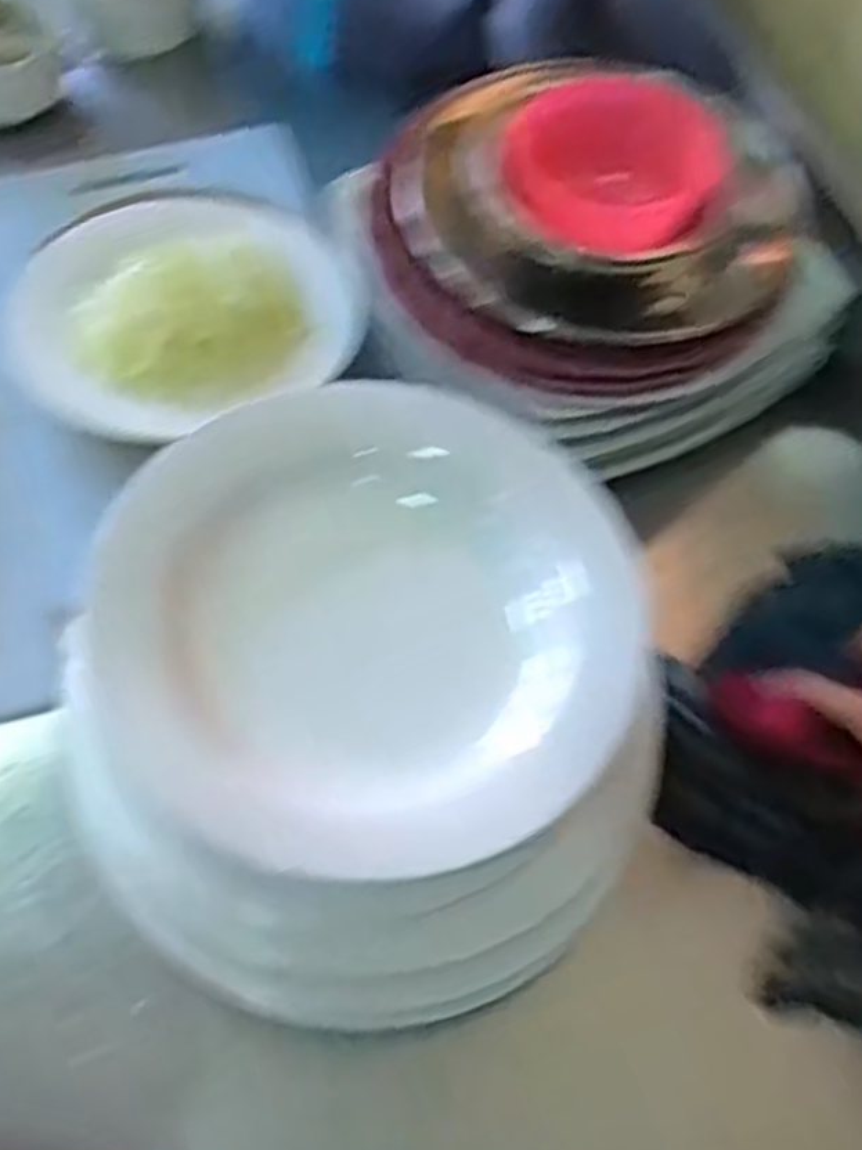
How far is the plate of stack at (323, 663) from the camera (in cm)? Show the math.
Opposite edges: (64, 637), (653, 640)
Real size ~ 23.9 cm
Apparent size = sqrt((653 - 64)**2 + (640 - 637)**2) = 589 px
Focal length ~ 1020 px
Depth = focal length * real size / apparent size = 1020 * 23.9 / 589 = 41.4 cm
